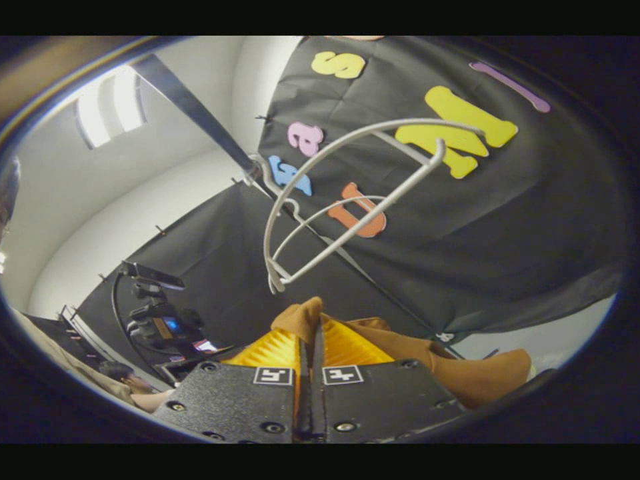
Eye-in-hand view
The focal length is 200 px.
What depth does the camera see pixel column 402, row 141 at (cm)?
Looks like 57.1 cm.
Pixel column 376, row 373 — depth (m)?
The camera is 0.060 m from pixel column 376, row 373.
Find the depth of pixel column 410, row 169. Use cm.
63.8 cm or so.
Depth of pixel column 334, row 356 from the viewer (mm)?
Looks like 81 mm.
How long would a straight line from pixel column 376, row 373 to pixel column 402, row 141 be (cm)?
Looks like 73.5 cm.
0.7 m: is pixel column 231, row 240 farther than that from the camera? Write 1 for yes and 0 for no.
1
